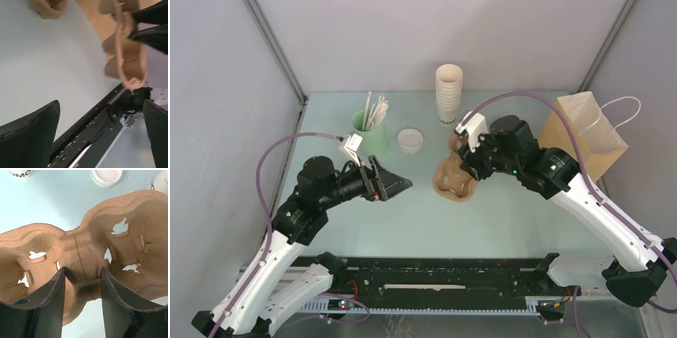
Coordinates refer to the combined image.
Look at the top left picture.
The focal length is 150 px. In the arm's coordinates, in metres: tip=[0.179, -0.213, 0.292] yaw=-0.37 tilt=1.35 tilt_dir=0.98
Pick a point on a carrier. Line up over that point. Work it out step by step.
Carrier: at (126, 56)
Spot straight below the gripper: (11, 125)
Error right in the picture ≈ 0.101 m
Error up in the picture ≈ 0.114 m
Picture right, in the arm's axes = (cos(yaw), sin(yaw)) = (cos(-0.37), sin(-0.37)) = (0.932, -0.362)
Picture up, in the arm's axes = (-sin(yaw), cos(yaw)) = (0.362, 0.932)
Move = error right × picture right + error up × picture up = 0.101 × (0.932, -0.362) + 0.114 × (0.362, 0.932) = (0.135, 0.070) m
Target = tip + move = (0.179, -0.213) + (0.135, 0.070) = (0.314, -0.143) m
Length of the move = √(0.135² + 0.070²) = 0.152 m
Lined up before moving (within 0.02 m)? 0.152 ≥ 0.02, so no
